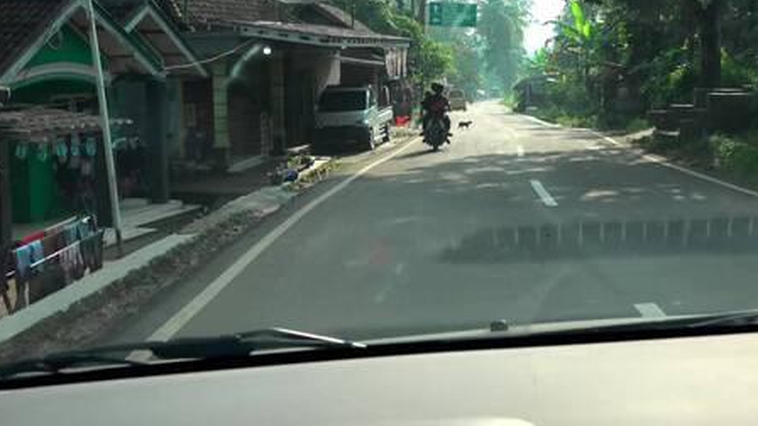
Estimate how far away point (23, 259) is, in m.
7.41
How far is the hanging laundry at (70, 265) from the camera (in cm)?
818.0
